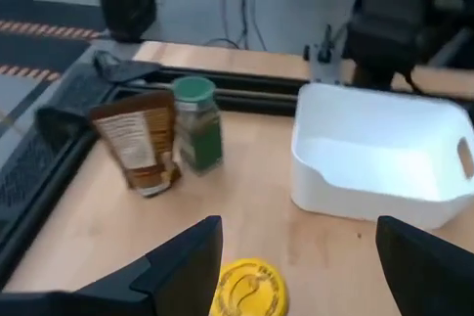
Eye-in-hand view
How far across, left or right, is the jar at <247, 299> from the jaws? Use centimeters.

left 2.4 cm

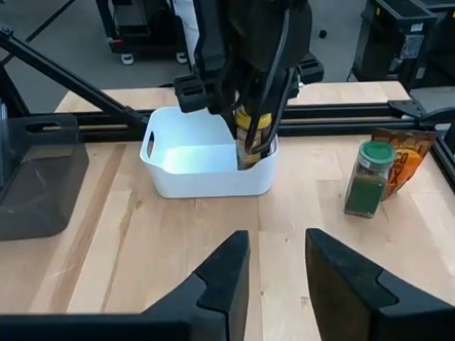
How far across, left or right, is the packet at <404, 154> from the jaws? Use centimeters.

right 20.5 cm

